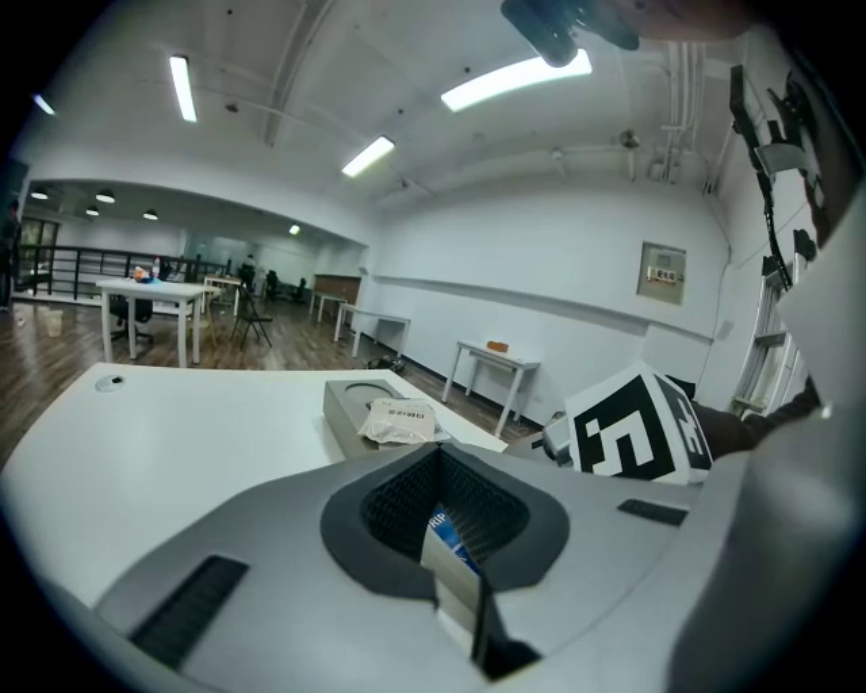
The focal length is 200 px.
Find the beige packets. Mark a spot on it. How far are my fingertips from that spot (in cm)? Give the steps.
Where the fingertips would meet: pixel (450, 438), depth ≈ 11.0 cm
Beige packets: pixel (395, 424), depth ≈ 22.3 cm
Ahead = object depth − fingertip depth = 22.3 − 11.0 = 11.3 cm
Right of the fingertips ≈ -5.4 cm
Down from the fingertips ≈ 3.8 cm
Distance = √(ahead² + right² + down²) = √(11.3² + (-5.4)² + 3.8²) = 13.1 cm
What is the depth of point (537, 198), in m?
2.09
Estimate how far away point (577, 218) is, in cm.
180.8
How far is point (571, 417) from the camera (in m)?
0.11
